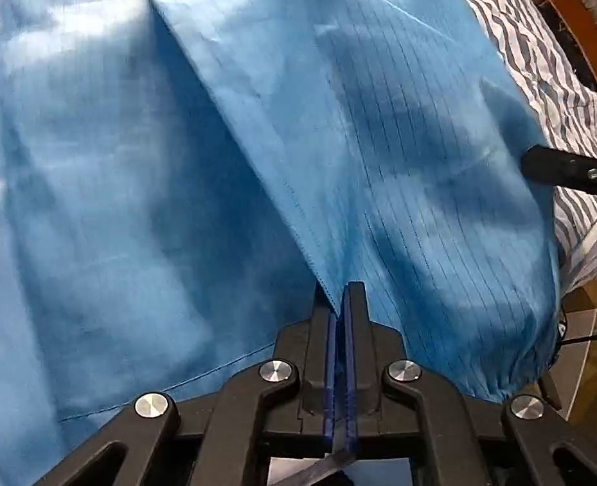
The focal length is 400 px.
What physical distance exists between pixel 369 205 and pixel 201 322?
0.07 meters

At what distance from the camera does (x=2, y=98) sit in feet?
0.32

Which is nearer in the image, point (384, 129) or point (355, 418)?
point (355, 418)

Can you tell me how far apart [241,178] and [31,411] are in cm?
10.1

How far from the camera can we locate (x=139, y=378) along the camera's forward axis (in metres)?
0.10

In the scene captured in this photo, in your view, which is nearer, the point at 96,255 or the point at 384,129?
the point at 96,255

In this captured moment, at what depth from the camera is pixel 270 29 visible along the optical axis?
12.9cm

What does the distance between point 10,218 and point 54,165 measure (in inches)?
0.87

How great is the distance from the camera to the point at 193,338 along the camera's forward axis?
11.4 cm

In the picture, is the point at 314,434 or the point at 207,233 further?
the point at 207,233

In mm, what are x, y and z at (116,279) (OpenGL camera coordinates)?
(-53, -12, -108)

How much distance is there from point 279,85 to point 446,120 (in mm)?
67

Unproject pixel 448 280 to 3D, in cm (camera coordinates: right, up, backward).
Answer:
(5.2, -1.4, -13.3)

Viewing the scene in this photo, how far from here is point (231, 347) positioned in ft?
0.39

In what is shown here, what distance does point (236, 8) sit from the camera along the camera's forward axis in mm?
126

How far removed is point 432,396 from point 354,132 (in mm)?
99

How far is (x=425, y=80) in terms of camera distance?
142 millimetres

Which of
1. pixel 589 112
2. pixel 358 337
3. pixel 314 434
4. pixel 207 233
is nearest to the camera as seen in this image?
pixel 314 434

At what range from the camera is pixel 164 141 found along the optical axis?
0.12m

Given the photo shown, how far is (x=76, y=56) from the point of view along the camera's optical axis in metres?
0.11

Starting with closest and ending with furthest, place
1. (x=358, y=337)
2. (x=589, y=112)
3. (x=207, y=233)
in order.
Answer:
(x=358, y=337) → (x=207, y=233) → (x=589, y=112)

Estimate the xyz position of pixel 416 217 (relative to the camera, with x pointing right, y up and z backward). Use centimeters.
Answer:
(4.3, 0.9, -13.9)
